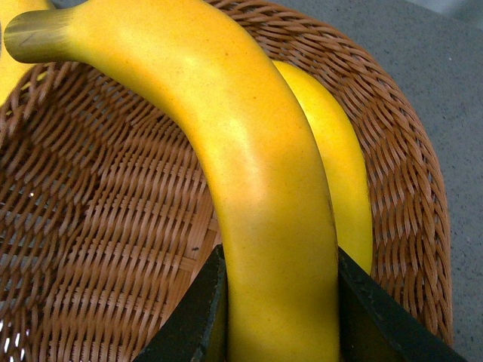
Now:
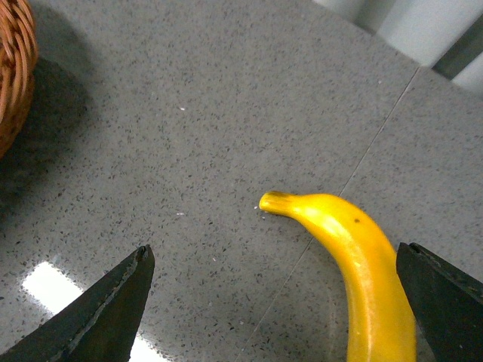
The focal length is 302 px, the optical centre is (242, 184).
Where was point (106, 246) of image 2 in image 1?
out of view
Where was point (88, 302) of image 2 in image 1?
on the gripper
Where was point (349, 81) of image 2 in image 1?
out of view
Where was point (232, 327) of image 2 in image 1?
out of view
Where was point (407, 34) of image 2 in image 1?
out of view
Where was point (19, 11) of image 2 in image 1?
out of view
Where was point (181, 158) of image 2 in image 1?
out of view
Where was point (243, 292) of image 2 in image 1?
out of view
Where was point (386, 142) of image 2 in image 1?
out of view
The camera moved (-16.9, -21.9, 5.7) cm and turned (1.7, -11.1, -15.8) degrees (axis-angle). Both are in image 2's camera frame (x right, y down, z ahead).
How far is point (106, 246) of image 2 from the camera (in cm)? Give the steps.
Same point in image 1: out of view, so can't triangulate
Depth ~ 22.3 cm
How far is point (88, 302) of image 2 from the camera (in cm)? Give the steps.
Same point in image 1: it moves with the camera, so can't triangulate
Depth ~ 7.1 cm
